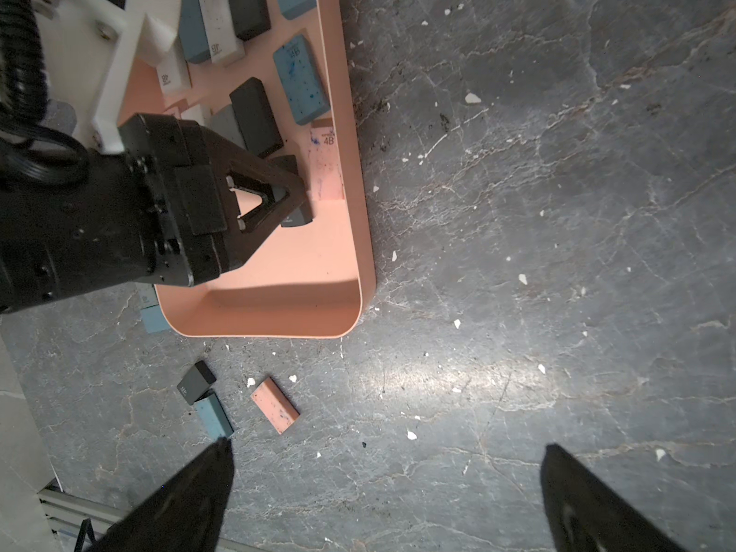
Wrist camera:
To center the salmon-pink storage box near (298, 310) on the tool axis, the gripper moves 8 cm to the left and 5 cm down.
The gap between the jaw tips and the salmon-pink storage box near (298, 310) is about 18 cm.
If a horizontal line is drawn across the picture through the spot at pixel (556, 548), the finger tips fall above it.
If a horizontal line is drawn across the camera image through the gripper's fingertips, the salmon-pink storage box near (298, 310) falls above it.
